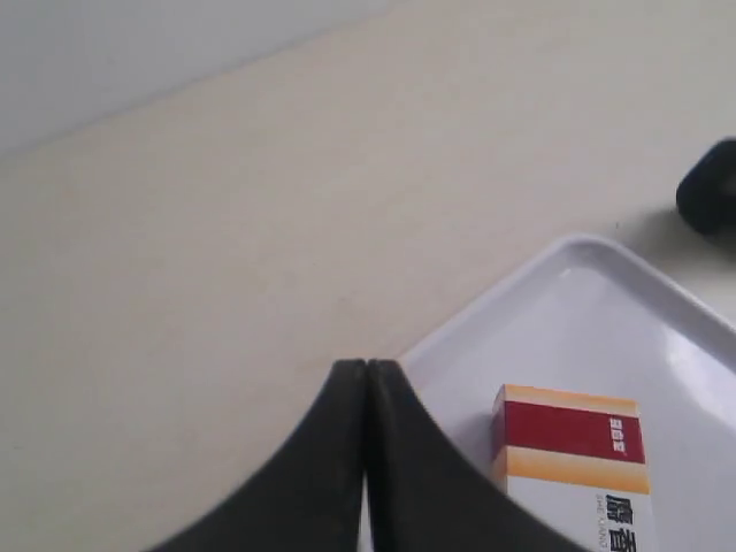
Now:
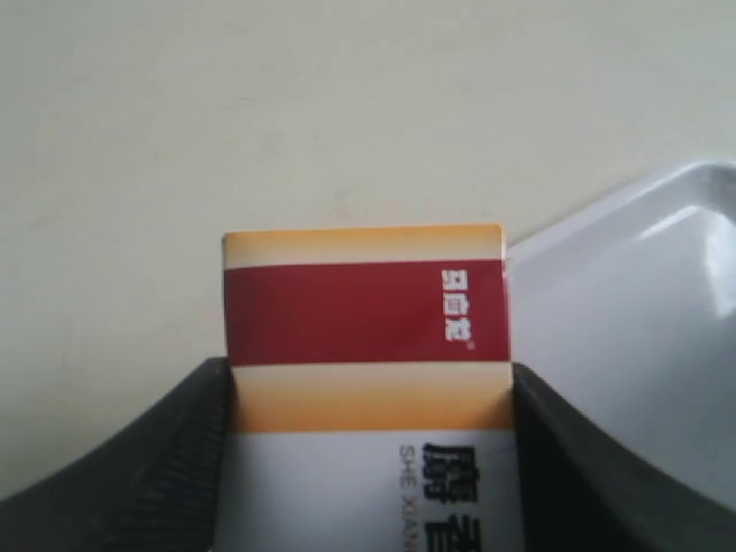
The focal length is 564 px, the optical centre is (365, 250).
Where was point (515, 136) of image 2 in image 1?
[452, 246]
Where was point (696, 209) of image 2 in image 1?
[570, 271]
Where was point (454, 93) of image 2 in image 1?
[409, 227]
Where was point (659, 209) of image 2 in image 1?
[549, 274]
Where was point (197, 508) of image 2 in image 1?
on the gripper
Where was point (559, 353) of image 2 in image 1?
[505, 372]
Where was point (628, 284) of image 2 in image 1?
[540, 323]
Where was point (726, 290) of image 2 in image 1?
[602, 316]
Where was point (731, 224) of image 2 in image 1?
[601, 275]
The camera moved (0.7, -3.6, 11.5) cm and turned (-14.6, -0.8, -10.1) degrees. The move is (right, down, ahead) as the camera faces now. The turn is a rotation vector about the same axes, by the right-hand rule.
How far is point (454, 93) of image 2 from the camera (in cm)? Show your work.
Match in image 1: (409, 227)
Lens distortion: small
Without the rotation = (409, 227) rotated by (14.6, 0.8, 10.1) degrees = (436, 88)
Shift in x = 436 − 454 = -18 px
Pixels from centre = 436 − 365 = 71 px
Depth = (focal length × move right − pixels from centre × move ahead) / shift = (564 × 0.7 − 71 × 11.5) / (-18) = (394.8 − 816.5) / (-18) = -421.7 / (-18) = 23.4 cm
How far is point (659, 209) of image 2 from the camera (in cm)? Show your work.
Match in image 1: (549, 274)
Lens distortion: small
Without the rotation = (549, 274) rotated by (14.6, 0.8, 10.1) degrees = (566, 163)
Shift in x = 566 − 659 = -93 px
Pixels from centre = 566 − 365 = 201 px
Depth = (focal length × move right − pixels from centre × move ahead) / shift = (564 × 0.7 − 201 × 11.5) / (-93) = (394.8 − 2311.5) / (-93) = -1916.7 / (-93) = 20.6 cm
